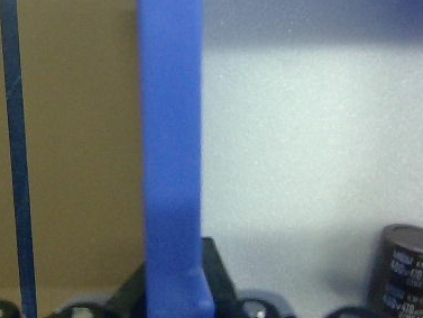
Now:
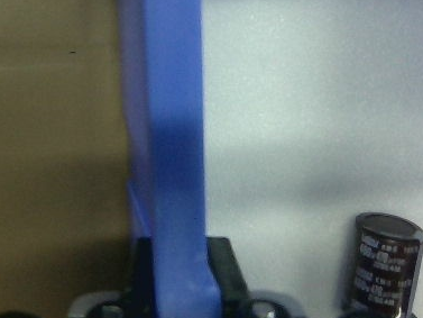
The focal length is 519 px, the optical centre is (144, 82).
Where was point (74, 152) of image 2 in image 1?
out of view
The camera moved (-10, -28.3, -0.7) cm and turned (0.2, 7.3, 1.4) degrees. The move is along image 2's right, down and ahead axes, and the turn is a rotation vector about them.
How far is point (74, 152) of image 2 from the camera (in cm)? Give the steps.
In image 1: out of view, so can't triangulate
Estimated depth ≈ 24.1 cm
